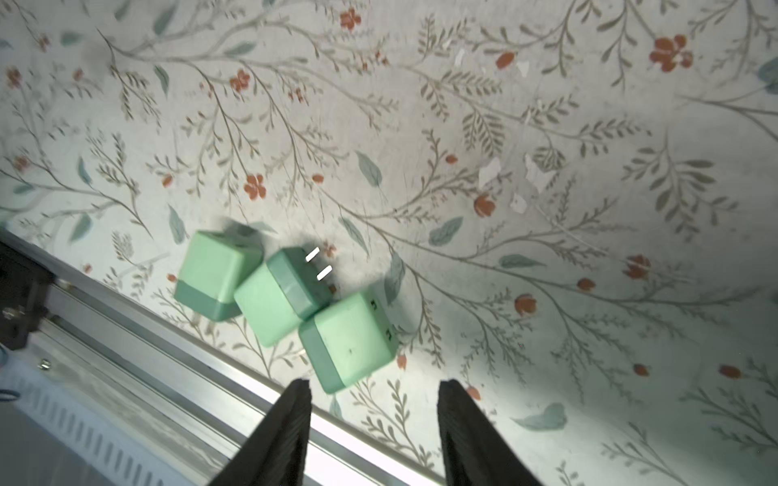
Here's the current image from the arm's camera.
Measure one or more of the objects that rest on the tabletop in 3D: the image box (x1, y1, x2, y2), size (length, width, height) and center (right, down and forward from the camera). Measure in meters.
green cube: [235, 247, 332, 347]; [0.048, 0.039, 0.027]; [-0.063, 0.030, 0.170] m

